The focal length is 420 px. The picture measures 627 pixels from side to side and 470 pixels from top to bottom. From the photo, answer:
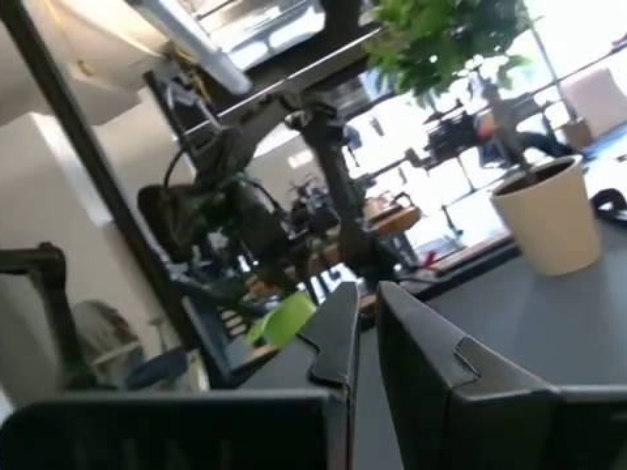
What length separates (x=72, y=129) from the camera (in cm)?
78.3

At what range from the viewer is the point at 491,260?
0.763 m

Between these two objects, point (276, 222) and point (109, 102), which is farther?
point (109, 102)

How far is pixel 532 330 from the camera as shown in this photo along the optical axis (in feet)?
1.619

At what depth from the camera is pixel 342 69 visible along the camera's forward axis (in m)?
4.632

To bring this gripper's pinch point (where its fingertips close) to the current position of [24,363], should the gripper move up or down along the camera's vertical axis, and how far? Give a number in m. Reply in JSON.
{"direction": "down", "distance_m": 1.056}

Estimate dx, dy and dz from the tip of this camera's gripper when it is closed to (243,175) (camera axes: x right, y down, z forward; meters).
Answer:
(-0.111, -0.101, 0.484)

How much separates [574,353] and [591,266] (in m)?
0.224

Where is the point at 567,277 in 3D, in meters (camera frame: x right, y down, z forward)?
(0.365, 0.061, 0.588)

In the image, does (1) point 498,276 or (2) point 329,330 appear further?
(1) point 498,276

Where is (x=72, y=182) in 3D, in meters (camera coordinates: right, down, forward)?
(-2.212, -0.487, 3.992)

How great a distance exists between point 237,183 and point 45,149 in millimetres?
4226

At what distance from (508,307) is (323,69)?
451.9cm

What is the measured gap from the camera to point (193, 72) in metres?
4.352

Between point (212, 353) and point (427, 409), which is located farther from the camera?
point (212, 353)

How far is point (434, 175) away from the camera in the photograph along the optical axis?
4.291 meters

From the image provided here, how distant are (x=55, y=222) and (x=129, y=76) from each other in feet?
5.217

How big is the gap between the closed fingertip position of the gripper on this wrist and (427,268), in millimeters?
783

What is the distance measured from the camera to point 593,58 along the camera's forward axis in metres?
3.694

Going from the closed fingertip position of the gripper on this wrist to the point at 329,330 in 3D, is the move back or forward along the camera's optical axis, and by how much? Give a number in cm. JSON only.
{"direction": "back", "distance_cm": 3.1}

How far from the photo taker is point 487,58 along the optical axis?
58.6 cm

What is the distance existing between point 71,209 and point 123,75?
140.4cm

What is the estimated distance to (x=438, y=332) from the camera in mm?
76

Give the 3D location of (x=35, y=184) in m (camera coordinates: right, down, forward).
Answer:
(-2.563, -0.466, 4.024)

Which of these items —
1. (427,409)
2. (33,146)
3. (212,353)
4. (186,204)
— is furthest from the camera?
(33,146)

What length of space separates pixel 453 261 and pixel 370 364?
0.337 metres

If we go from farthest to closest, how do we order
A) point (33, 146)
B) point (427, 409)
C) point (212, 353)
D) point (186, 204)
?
point (33, 146) → point (212, 353) → point (186, 204) → point (427, 409)
